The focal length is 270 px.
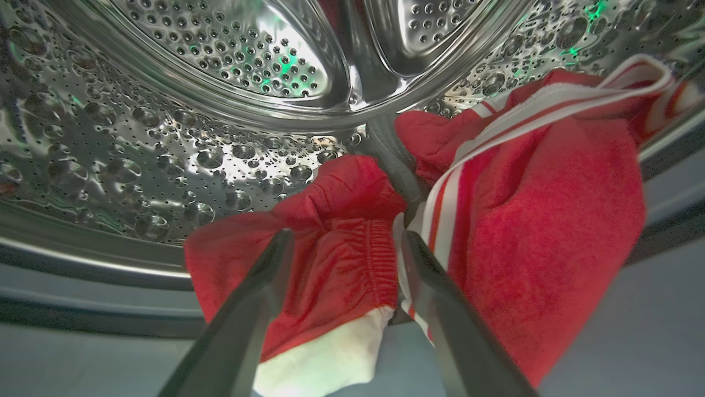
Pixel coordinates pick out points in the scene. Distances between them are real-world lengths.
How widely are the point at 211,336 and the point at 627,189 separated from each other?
0.12 m

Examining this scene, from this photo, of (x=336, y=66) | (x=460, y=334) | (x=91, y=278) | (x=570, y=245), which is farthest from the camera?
(x=336, y=66)

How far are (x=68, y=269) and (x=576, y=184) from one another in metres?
0.21

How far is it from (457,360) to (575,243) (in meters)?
0.06

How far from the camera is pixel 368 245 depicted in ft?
0.46

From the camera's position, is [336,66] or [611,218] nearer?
[611,218]

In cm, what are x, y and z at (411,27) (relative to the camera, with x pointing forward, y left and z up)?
(27.0, -5.9, 18.8)

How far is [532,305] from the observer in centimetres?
8.5

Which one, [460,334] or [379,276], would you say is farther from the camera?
[379,276]

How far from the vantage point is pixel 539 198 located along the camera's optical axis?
8.7 cm

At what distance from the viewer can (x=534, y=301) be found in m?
0.09

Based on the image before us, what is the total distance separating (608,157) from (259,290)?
0.12 metres

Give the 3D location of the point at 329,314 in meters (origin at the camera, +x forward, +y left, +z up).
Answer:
(0.121, 0.011, -0.046)

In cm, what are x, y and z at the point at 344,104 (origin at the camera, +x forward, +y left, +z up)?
(32.9, 1.1, 13.2)

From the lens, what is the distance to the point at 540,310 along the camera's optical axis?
0.08 metres

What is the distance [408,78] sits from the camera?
0.30 m

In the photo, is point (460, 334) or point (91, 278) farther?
point (91, 278)

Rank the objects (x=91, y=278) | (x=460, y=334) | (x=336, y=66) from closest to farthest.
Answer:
1. (x=460, y=334)
2. (x=91, y=278)
3. (x=336, y=66)

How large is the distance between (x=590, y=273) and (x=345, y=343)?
9.1 centimetres

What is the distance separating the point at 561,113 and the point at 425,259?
74mm

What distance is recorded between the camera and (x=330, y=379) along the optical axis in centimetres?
11.2

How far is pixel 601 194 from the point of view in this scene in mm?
82

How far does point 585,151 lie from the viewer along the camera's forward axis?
87 millimetres
